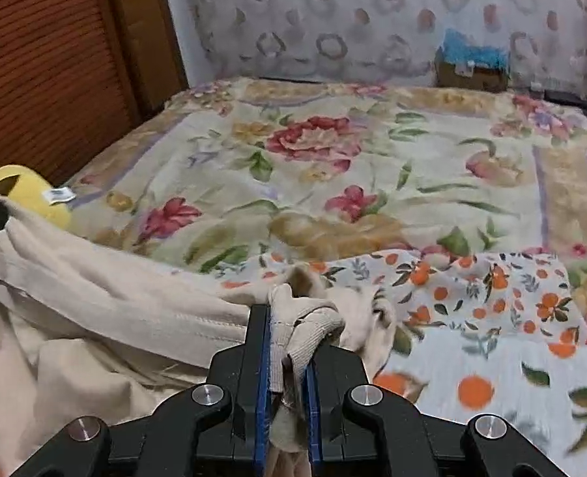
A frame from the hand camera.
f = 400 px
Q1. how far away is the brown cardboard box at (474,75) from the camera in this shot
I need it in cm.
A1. The depth of the brown cardboard box at (474,75) is 143.9 centimetres.

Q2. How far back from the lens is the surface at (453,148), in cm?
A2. The surface at (453,148) sits 91.3 centimetres from the camera.

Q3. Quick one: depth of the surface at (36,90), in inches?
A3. The surface at (36,90) lies at roughly 34.3 inches from the camera.

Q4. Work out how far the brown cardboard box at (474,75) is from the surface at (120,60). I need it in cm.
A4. Straight-line distance, the brown cardboard box at (474,75) to the surface at (120,60): 133.1 centimetres.

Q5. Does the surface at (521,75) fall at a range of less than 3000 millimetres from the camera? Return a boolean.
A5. true

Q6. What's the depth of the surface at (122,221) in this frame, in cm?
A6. The camera sees the surface at (122,221) at a depth of 82.3 centimetres.

